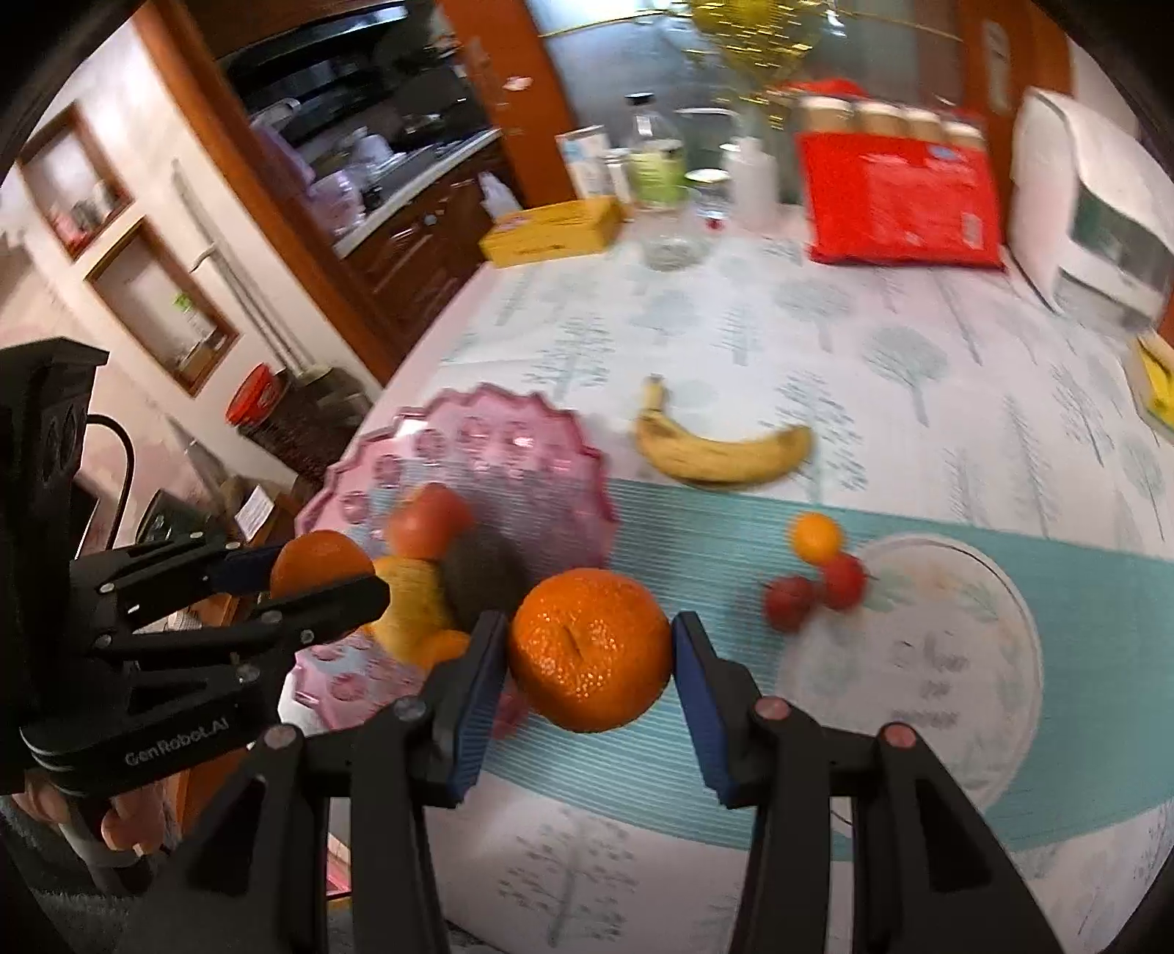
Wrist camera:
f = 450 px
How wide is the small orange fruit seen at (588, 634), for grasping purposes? about 41 mm
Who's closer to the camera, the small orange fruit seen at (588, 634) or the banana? the small orange fruit
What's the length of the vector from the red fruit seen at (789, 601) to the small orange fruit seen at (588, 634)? about 169 mm
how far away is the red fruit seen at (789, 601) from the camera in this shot about 231 mm
